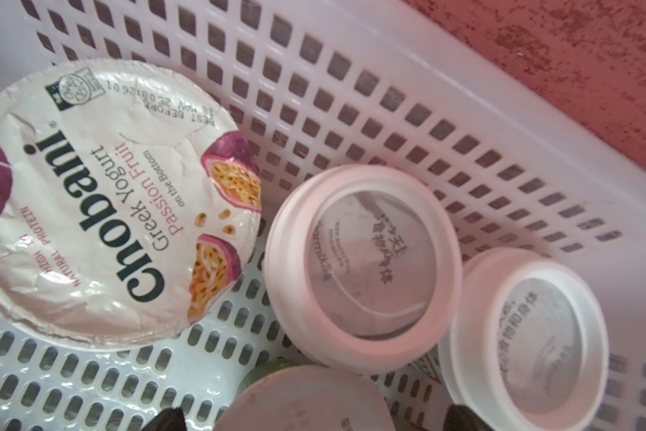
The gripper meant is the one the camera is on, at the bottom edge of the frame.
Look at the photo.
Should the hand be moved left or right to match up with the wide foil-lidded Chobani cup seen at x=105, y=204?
To center on the wide foil-lidded Chobani cup seen at x=105, y=204, the arm must translate left.
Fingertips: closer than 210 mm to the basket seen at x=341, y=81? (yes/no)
Yes
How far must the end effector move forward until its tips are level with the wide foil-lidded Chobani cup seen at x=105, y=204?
Ignoring sideways offset, the wide foil-lidded Chobani cup seen at x=105, y=204 is ahead of the fingertips along the approach axis by 3.8 cm.
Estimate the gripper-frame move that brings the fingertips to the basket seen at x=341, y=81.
The hand-frame displacement from the fingertips to the basket seen at x=341, y=81 is 1.0 cm to the right, 9.1 cm up and 5.5 cm forward.
